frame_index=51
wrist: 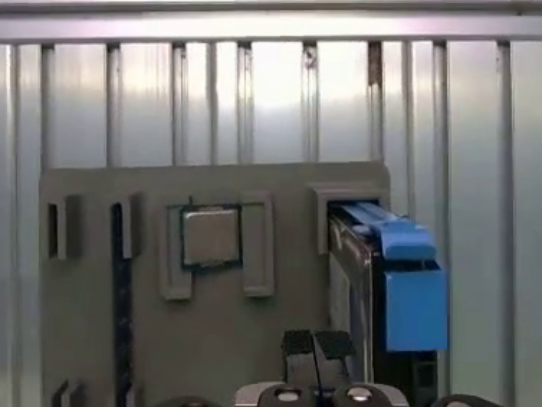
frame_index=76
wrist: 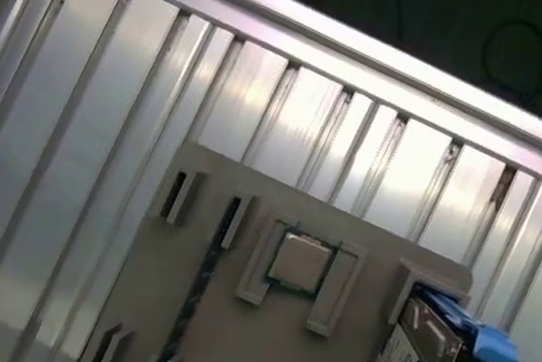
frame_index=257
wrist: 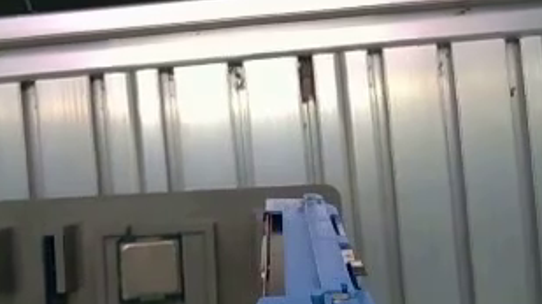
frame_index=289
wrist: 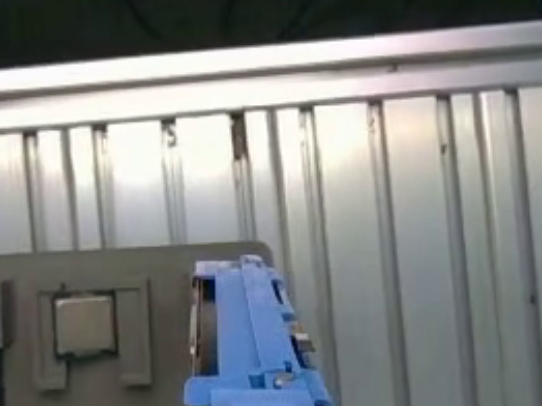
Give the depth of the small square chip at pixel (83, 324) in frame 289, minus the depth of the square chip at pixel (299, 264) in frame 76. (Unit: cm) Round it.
13cm

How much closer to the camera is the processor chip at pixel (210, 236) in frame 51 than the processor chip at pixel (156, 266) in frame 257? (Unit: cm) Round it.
5cm

